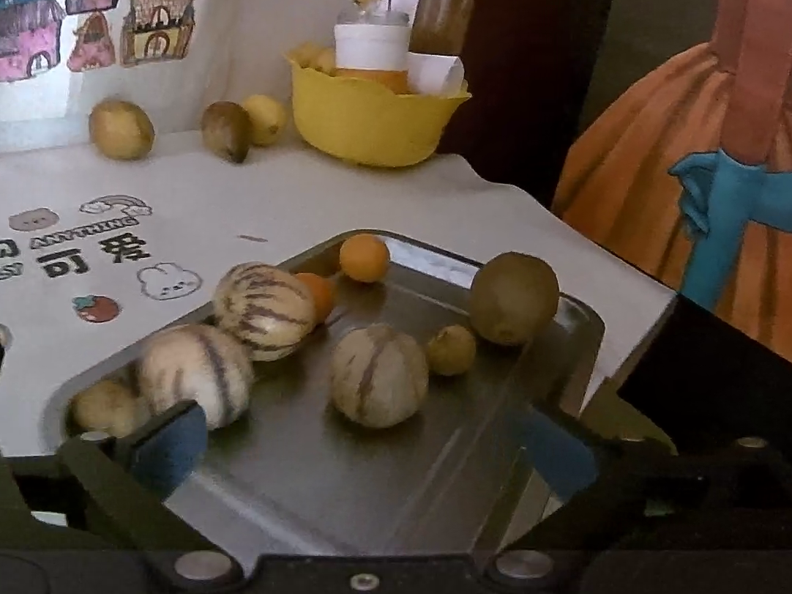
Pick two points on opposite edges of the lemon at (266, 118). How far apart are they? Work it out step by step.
Physical size ≈ 5.5 cm
Edge pixels: (260, 94), (273, 143)
Size in the image = √((273 − 260)² + (143 − 94)²) = 51 px
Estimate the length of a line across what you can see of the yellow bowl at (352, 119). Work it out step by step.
Physical size ≈ 16.4 cm
Edge pixels: (292, 105), (443, 129)
Size in the image = √((443 − 292)² + (129 − 105)²) = 153 px
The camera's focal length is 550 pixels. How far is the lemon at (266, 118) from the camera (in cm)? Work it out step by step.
Distance from the camera = focal length × physical size ÷ size in the image = 550 × 5.5 ÷ 51 = 59.3 cm
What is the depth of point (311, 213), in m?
0.462
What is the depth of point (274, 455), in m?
0.234
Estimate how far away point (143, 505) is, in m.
0.070
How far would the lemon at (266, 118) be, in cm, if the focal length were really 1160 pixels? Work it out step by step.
Distance from the camera = focal length × physical size ÷ size in the image = 1160 × 5.5 ÷ 51 = 125.1 cm
